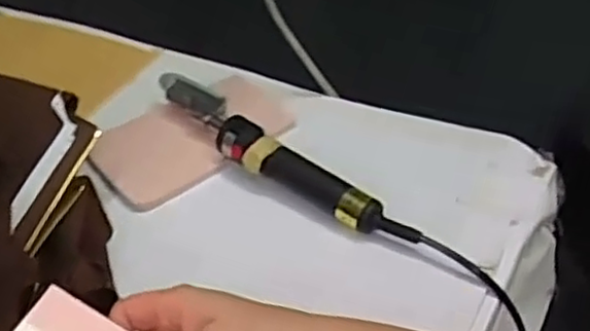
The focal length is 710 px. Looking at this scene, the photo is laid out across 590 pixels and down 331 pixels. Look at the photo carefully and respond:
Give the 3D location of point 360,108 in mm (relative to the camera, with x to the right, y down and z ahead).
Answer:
(64, -56, 700)

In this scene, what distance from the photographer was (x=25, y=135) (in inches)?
23.08

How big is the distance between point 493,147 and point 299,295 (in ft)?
0.727

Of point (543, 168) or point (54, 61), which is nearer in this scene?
point (543, 168)

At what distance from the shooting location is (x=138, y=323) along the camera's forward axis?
0.442 metres

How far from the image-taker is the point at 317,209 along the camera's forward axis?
1.945 feet

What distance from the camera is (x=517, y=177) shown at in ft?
2.083

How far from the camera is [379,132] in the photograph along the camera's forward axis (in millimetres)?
655

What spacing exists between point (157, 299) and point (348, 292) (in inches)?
7.54

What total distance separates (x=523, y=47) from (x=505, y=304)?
0.457m

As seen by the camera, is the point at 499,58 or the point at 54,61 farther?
the point at 499,58

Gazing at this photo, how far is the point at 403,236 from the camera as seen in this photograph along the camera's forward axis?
1.834 feet

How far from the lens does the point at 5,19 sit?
2.896ft

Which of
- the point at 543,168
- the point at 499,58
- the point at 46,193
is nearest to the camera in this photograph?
the point at 46,193

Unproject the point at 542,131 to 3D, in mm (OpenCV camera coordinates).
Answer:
(340, -48, 999)

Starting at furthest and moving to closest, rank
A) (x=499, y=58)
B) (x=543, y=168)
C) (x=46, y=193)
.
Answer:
(x=499, y=58) → (x=543, y=168) → (x=46, y=193)

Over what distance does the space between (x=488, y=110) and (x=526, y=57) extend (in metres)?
0.105

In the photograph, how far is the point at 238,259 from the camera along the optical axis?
1.945 feet

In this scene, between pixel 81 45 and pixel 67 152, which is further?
pixel 81 45

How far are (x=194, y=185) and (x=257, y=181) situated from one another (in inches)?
2.31

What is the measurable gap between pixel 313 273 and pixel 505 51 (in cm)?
48.5

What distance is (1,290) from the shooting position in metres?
0.476

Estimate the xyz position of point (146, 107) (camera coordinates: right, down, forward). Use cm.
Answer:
(-15.4, -6.0, 73.5)
